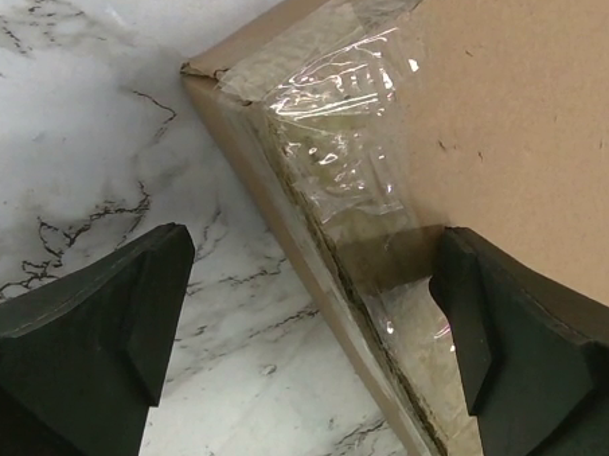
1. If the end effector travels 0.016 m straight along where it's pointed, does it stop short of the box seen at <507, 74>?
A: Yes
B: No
A
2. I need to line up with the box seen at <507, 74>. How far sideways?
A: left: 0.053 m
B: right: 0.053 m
B
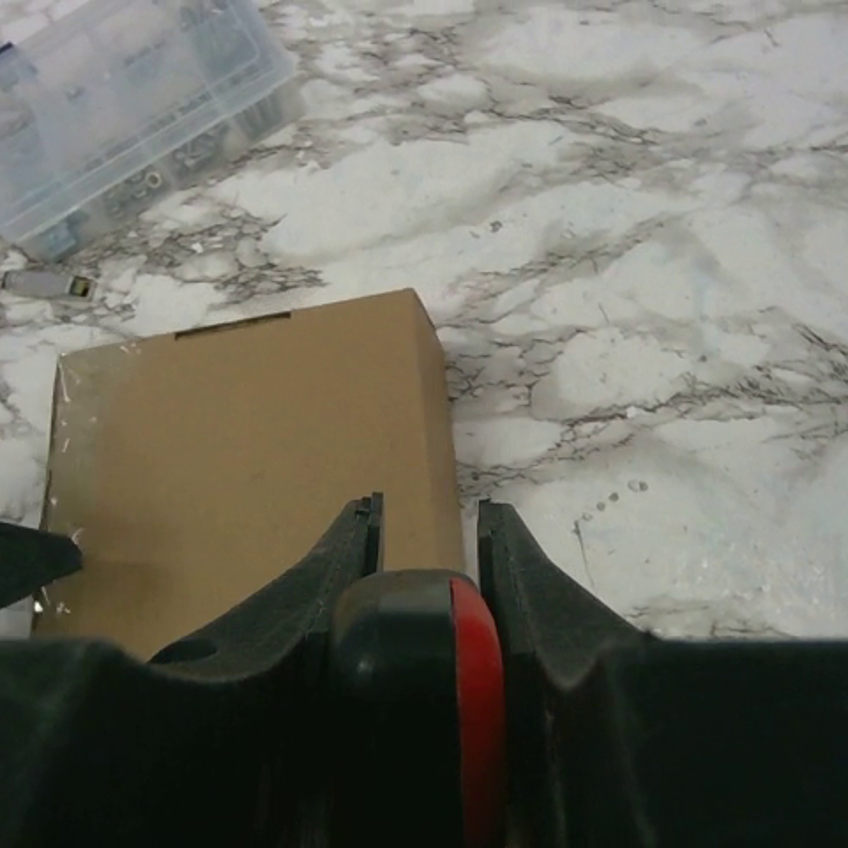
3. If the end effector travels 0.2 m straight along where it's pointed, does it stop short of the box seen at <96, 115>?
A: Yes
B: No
A
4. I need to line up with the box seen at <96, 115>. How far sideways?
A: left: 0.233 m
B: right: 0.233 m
A
